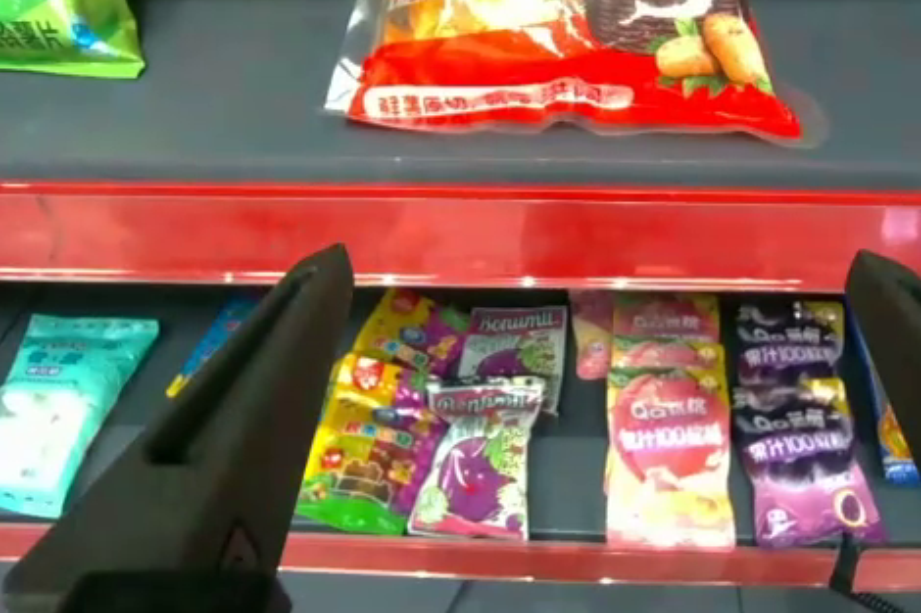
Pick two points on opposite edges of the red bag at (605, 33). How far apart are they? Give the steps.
Real span ≈ 15.9 cm
Endpoints: (349, 28), (756, 37)
Span in pixels = √((756 - 349)² + (37 - 28)²) = 407 px
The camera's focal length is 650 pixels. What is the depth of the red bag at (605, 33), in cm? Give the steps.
Distance from the camera = focal length · real span / span in pixels = 650 · 15.9 / 407 = 25.4 cm
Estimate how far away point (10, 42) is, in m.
0.280
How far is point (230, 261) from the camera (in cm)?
25.0
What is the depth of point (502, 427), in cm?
59.1
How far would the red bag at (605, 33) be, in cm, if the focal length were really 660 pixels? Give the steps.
Distance from the camera = focal length · real span / span in pixels = 660 · 15.9 / 407 = 25.8 cm
